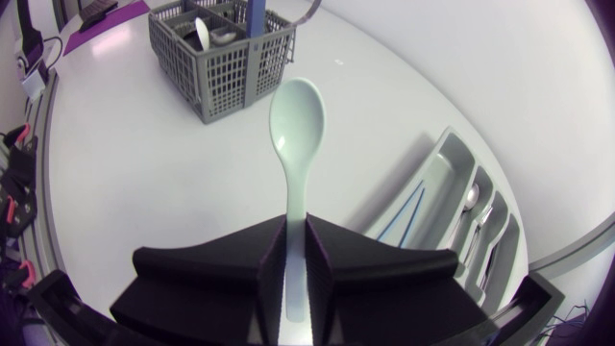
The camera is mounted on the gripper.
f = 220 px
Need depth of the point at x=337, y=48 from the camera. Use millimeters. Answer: Approx. 486 millimeters.
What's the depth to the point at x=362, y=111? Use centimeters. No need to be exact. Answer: Approx. 37 centimeters.
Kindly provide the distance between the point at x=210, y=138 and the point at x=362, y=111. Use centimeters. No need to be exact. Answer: Approx. 26 centimeters.
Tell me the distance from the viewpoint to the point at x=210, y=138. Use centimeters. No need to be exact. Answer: Approx. 28 centimeters.
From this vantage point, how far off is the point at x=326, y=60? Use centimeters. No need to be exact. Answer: Approx. 44 centimeters.
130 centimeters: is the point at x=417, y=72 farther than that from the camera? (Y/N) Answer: N.
